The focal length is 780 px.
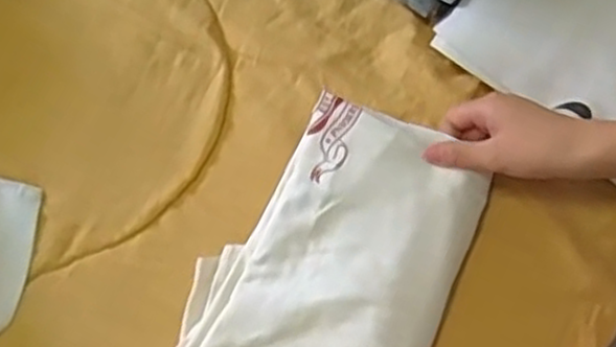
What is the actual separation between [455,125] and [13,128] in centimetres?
35.7

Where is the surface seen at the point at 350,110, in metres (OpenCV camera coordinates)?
(0.033, -0.046, 0.567)

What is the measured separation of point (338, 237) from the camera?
0.554 m

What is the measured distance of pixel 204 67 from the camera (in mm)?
647

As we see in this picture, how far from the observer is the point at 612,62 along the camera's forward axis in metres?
0.527

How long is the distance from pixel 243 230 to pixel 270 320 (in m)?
0.086

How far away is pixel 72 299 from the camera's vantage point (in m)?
0.621

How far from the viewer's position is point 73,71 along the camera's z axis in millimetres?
665

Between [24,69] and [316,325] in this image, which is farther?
[24,69]

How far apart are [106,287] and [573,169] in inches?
14.17

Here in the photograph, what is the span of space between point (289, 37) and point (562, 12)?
8.72 inches

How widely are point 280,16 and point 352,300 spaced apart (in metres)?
0.249

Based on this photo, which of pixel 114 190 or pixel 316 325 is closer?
pixel 316 325

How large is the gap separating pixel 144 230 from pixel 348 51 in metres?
0.213

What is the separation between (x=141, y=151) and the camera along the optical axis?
641 mm

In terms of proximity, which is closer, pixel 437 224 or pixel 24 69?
pixel 437 224

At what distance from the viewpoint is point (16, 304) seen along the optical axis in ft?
2.044

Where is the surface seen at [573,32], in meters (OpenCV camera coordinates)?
(0.190, -0.100, 0.535)

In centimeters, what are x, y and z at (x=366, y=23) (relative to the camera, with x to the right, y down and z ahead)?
(5.0, -12.3, 63.9)

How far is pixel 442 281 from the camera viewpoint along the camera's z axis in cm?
54.4

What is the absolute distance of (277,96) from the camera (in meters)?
0.630
